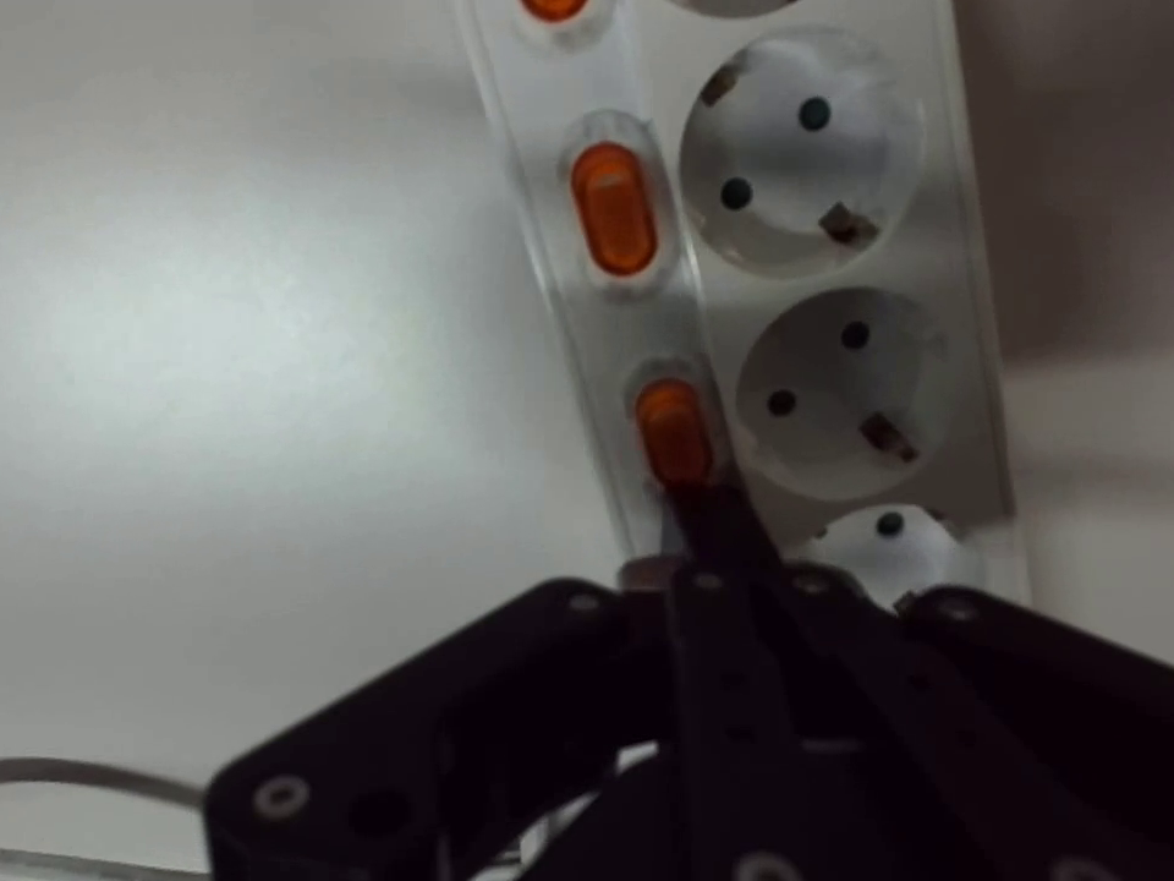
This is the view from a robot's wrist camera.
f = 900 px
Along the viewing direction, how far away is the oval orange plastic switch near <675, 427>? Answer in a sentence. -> It's 0.163 metres away.
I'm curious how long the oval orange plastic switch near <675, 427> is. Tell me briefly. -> About 0.021 metres, I think.
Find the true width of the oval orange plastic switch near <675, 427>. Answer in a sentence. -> My estimate is 0.012 metres.
